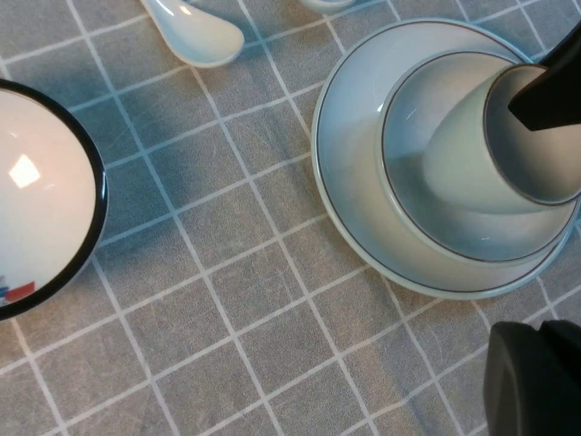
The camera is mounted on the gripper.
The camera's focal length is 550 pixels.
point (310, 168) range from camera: 0.338 metres
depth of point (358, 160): 0.333 metres
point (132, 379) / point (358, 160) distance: 0.178 metres
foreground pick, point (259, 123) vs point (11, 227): point (11, 227)
